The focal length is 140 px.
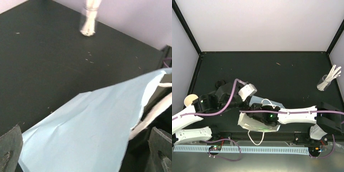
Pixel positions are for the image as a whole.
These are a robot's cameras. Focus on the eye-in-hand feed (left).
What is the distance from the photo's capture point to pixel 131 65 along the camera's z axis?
22.01 inches

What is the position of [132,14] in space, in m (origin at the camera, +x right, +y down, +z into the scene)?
(0.215, -0.331, 0.648)

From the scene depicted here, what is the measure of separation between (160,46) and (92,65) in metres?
0.390

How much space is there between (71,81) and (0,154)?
1.351ft

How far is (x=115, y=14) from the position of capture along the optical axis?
68.7cm

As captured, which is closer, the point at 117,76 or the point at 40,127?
the point at 40,127

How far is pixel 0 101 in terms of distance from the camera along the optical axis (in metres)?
0.409

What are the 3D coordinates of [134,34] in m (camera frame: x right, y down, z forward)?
(0.243, -0.261, 0.707)

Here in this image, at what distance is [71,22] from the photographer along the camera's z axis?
0.666m

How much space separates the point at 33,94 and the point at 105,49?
1.119 feet

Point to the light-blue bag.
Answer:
(88,132)

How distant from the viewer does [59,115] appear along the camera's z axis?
1.290ft

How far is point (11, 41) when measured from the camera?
21.58 inches

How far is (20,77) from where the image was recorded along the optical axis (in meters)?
0.462

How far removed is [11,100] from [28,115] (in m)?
0.073

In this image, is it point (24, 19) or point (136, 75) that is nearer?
point (136, 75)

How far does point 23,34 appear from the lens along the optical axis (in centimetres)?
57.7
